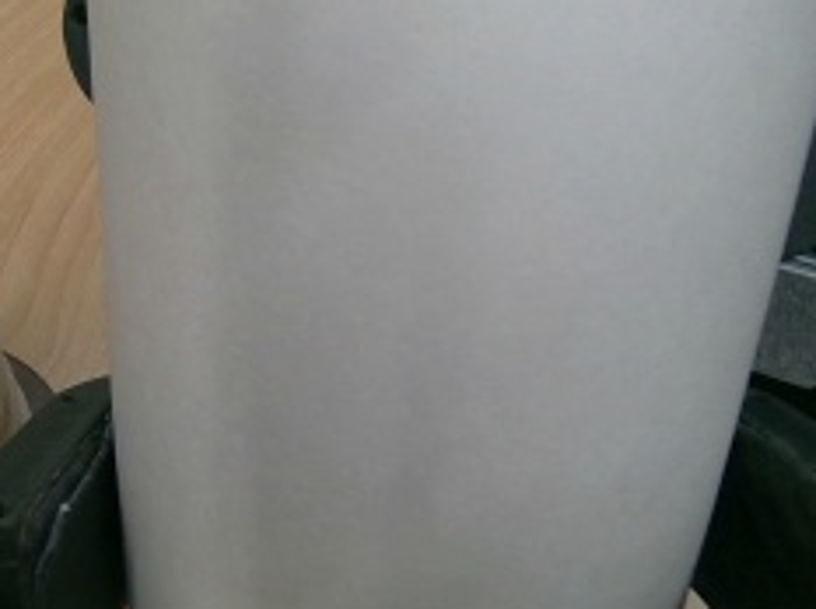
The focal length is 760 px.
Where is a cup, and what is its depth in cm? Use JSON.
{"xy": [422, 341], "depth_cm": 5.7}
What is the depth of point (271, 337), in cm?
5.9
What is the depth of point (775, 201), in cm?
6.1
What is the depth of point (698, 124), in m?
0.053
